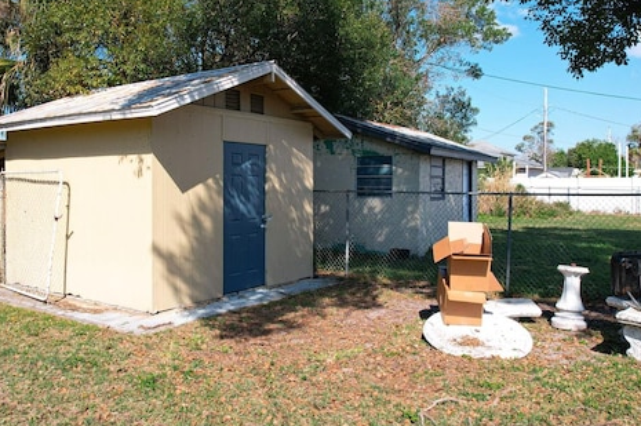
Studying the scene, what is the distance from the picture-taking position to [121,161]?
22.8ft

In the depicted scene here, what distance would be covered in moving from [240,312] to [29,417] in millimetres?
3341

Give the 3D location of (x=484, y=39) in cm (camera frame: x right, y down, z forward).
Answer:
(775, -824, 2575)

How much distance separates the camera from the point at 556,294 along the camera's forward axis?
335 inches

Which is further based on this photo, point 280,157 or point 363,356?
point 280,157

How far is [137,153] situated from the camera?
6.73 m

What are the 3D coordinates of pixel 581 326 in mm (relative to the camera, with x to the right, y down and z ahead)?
(2999, 1295, 6508)

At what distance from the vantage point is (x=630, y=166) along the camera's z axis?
53.8 meters

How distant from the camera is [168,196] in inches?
269

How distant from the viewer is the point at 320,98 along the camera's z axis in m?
14.8

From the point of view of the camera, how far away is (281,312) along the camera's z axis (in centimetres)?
724

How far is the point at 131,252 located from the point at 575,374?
513 cm

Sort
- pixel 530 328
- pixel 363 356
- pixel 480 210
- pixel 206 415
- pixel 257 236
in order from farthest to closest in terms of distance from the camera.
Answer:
pixel 480 210
pixel 257 236
pixel 530 328
pixel 363 356
pixel 206 415

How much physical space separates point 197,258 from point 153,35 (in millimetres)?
7856

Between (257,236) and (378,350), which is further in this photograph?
(257,236)

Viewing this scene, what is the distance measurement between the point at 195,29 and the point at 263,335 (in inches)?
413

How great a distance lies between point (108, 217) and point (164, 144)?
1324 millimetres

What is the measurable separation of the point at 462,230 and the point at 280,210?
3.50 m

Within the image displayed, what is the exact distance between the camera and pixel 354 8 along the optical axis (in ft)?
48.6

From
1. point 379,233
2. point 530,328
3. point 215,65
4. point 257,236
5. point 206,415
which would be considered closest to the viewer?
point 206,415

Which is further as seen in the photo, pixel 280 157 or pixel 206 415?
pixel 280 157

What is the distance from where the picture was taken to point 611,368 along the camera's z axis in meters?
5.21

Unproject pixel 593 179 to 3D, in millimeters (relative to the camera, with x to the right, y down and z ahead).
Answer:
(14917, -1851, 30486)
